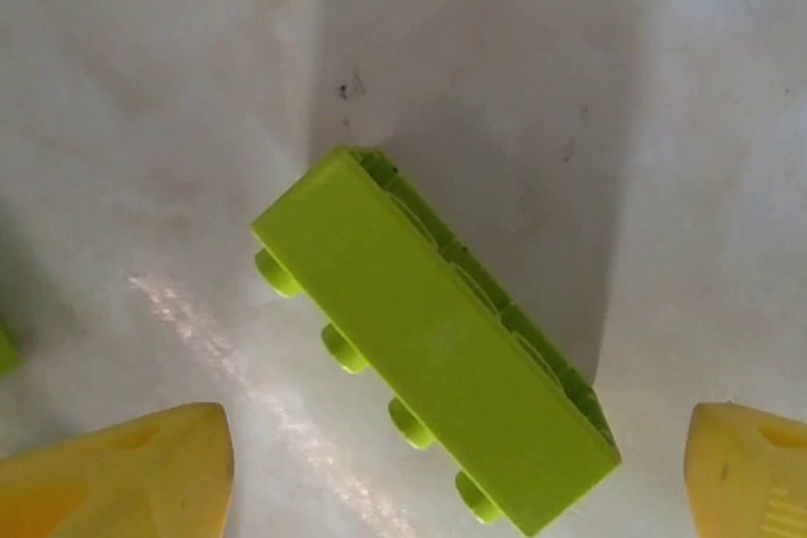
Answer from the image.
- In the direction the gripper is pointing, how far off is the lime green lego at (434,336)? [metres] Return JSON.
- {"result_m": 0.015}
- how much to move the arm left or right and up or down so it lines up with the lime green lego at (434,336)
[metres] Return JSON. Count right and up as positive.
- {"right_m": -0.004, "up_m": 0.005}
